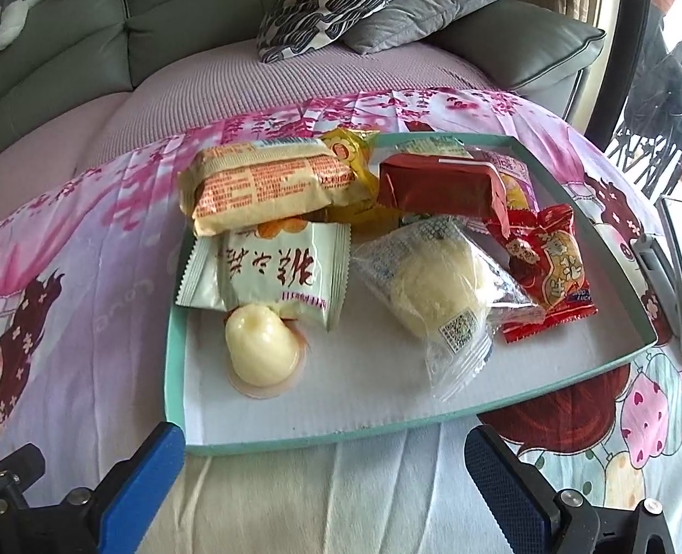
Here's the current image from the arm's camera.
Tell me: the shallow teal-rimmed tray at <174, 357> or the spot at pixel <328, 343>, which is nearer the camera? Answer: shallow teal-rimmed tray at <174, 357>
Who's closer to the camera, the spot at pixel <426, 272> or the spot at pixel <544, 193>? Answer: spot at pixel <426, 272>
If I'm looking through this camera, how far away is the spot at pixel <484, 344>, in cm? Leave out the unit. Answer: 16.2
With the spot at pixel <517, 500> as zero, what's the depth of the spot at pixel <134, 172>, in cm? Leave out the unit. Answer: 26.6
Quick one: depth of the jelly cup at <261, 351>, in cm? Leave out the unit. Answer: 15.4
